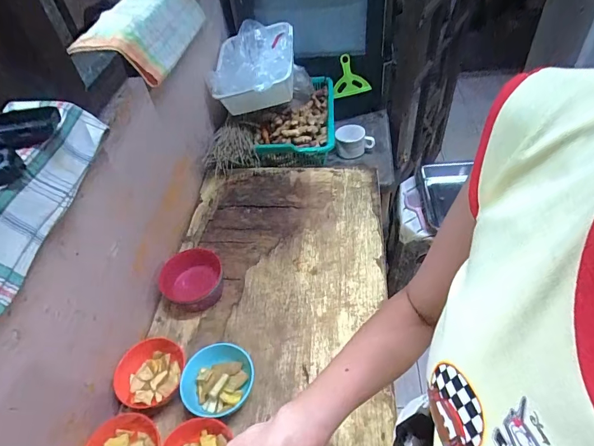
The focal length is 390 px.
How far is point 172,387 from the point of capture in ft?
2.098

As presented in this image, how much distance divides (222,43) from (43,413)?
1086mm

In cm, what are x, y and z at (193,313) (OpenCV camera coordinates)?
(-20.0, 17.5, 75.4)

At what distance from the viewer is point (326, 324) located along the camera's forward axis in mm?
708

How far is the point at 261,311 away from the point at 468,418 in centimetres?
54.9

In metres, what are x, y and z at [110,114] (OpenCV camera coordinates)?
(-0.306, -0.178, 0.640)

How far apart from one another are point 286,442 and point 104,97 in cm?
60.4

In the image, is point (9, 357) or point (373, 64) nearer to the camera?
point (9, 357)

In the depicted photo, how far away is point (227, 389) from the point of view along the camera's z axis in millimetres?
619

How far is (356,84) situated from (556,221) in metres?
1.198

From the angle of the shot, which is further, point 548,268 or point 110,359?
point 110,359

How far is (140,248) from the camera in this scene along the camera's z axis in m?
0.746

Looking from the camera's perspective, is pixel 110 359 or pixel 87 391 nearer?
pixel 87 391

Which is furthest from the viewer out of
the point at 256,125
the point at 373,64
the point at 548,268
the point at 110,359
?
the point at 373,64

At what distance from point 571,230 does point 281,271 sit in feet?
2.096

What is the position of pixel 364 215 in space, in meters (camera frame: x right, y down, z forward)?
(0.154, -0.017, 0.895)

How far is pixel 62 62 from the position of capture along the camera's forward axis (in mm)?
573

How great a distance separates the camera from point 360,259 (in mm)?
806

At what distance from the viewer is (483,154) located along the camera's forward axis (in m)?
0.268

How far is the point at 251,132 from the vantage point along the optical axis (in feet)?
3.654

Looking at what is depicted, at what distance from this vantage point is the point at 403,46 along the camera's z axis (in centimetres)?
125.0

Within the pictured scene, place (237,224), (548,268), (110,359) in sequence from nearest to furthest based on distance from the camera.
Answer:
1. (548,268)
2. (110,359)
3. (237,224)

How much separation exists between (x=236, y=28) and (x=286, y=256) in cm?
86.8
